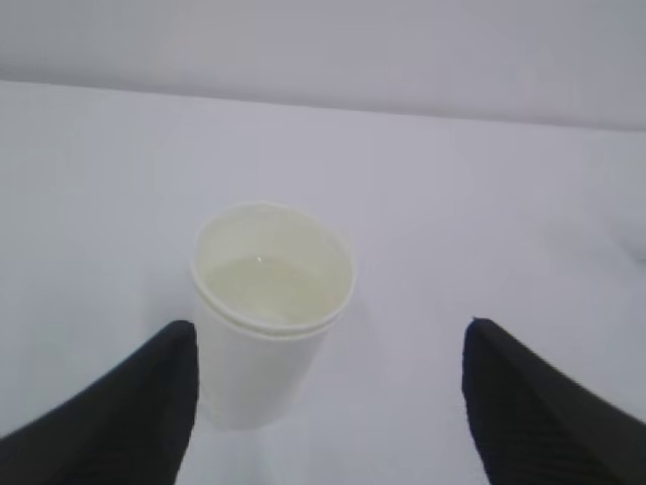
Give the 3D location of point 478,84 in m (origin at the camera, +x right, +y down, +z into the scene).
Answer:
(0.180, -0.163, 0.575)

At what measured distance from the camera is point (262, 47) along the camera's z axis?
482mm

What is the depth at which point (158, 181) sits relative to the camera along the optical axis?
33.3 centimetres

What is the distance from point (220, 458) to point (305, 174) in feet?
0.75

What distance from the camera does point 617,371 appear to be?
11.68 inches

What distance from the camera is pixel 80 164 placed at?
32.8cm

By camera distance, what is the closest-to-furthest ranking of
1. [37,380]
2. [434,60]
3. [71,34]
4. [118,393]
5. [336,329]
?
[118,393]
[37,380]
[336,329]
[71,34]
[434,60]

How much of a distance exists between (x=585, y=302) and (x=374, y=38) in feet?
1.04

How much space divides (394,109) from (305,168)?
0.723 feet

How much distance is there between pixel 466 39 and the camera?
52.8 centimetres

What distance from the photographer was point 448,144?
0.48m

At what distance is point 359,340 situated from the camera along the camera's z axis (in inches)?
10.58

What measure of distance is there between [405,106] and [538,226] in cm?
22.8

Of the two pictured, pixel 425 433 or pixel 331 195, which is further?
pixel 331 195

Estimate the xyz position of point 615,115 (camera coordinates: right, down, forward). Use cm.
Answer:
(38.8, -14.7, 66.7)

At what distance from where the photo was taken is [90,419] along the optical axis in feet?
0.24

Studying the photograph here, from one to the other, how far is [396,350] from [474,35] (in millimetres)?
389

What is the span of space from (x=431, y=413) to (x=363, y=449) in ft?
0.14

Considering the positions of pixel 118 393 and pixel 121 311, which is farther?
pixel 121 311

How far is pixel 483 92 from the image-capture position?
0.59m

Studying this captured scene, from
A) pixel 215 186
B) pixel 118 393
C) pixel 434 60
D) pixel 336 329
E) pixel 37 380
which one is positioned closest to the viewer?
pixel 118 393

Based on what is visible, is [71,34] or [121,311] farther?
[71,34]

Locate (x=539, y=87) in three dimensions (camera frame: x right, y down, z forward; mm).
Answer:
(259, -166, 600)
